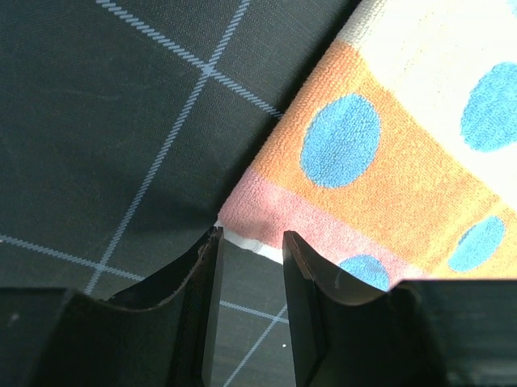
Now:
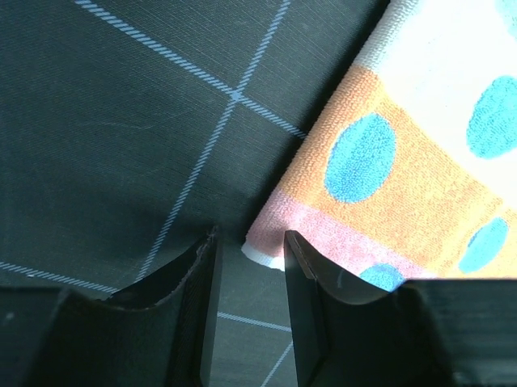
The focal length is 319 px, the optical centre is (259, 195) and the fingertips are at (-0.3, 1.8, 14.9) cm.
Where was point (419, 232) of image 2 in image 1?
[405, 224]
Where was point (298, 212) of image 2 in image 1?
[271, 193]
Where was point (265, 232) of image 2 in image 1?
[236, 211]
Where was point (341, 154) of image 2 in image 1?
[318, 135]
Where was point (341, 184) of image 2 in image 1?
[319, 167]
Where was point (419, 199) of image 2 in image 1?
[406, 189]
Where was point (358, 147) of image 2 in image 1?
[339, 129]
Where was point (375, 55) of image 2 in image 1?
[357, 30]
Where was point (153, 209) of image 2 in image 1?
[122, 183]
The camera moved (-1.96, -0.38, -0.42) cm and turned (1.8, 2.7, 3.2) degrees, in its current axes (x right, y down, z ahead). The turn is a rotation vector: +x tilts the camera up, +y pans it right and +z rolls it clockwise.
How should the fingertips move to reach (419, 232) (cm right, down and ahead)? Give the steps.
Same point in image 1: (405, 224)
Lens distortion: small
Corrected for the turn = (405, 224) rotated by (-1.8, -2.7, -3.2) degrees = (389, 226)
Disparity in x = 389 − 419 = -30 px
Pixels from centre = 389 − 259 = 130 px
Depth = (focal length × move right − pixels from centre × move ahead) ÷ disparity = (319 × (-1.96) − 130 × (-0.42)) ÷ (-30) = (-625.24 − (-54.6)) ÷ (-30) = -570.64 ÷ (-30) = 19.0 cm
Right of the camera = (x − centre x) × depth ÷ focal length = (419 − 259) × 19.0 ÷ 319 = 9.5 cm
Down from the camera = (y − centre y) × depth ÷ focal length = (232 − 195) × 19.0 ÷ 319 = 2.2 cm
Offset = (right, down, depth) − fingertips = (9.5, 2.2, 19.0) − (-0.3, 1.8, 14.9) = (9.8, 0.4, 4.1) cm
Between the fingers? no
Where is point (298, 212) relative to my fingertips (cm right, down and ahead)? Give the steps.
Same point in image 1: (271, 193)
Lens distortion: small
Corrected for the turn = (271, 193) rotated by (-1.8, -2.7, -3.2) degrees = (256, 203)
Disparity in x = 256 − 298 = -42 px
Pixels from centre = 256 − 259 = -3 px
Depth = (focal length × move right − pixels from centre × move ahead) ÷ disparity = (319 × (-1.96) − (-3) × (-0.42)) ÷ (-42) = (-625.24 − 1.26) ÷ (-42) = -626.5 ÷ (-42) = 14.9 cm
Right of the camera = (x − centre x) × depth ÷ focal length = (298 − 259) × 14.9 ÷ 319 = 1.8 cm
Down from the camera = (y − centre y) × depth ÷ focal length = (212 − 195) × 14.9 ÷ 319 = 0.8 cm
Offset = (right, down, depth) − fingertips = (1.8, 0.8, 14.9) − (-0.3, 1.8, 14.9) = (2.1, -1.0, 0.0) cm
Between the fingers? maybe
